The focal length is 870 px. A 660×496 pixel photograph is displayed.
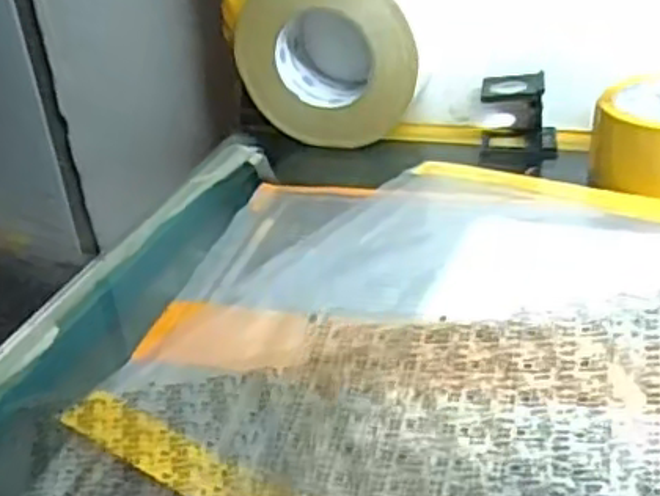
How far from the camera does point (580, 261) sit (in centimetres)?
51.6

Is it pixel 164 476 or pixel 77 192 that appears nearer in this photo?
pixel 164 476

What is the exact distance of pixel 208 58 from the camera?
0.836 meters

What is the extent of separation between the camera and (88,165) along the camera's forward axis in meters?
0.994

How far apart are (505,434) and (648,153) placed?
0.937 ft

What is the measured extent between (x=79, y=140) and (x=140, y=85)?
10.5 cm

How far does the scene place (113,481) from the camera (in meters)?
0.386

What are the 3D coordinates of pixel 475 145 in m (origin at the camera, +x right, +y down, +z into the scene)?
(0.116, -0.082, 0.711)

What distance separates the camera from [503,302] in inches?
19.16

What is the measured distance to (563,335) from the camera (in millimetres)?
357

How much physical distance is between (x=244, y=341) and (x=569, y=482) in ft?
0.675

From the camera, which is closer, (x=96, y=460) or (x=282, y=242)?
(x=96, y=460)

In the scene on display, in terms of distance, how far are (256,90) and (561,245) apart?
0.289 metres

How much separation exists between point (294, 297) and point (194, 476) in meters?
0.152

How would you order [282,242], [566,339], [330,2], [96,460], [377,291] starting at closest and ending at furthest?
[566,339]
[96,460]
[377,291]
[282,242]
[330,2]

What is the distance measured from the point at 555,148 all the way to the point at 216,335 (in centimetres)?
32.3

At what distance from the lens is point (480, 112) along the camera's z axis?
0.709 m

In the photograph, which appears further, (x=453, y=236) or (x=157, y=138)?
(x=157, y=138)

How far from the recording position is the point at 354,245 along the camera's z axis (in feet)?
1.834

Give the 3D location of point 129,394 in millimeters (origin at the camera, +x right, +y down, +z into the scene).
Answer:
(-102, 75, 437)

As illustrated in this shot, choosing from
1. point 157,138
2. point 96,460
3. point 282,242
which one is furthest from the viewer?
point 157,138

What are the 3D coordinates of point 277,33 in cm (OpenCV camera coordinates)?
(-4.1, -16.4, 67.6)

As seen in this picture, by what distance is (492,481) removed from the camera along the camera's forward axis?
32.6 centimetres
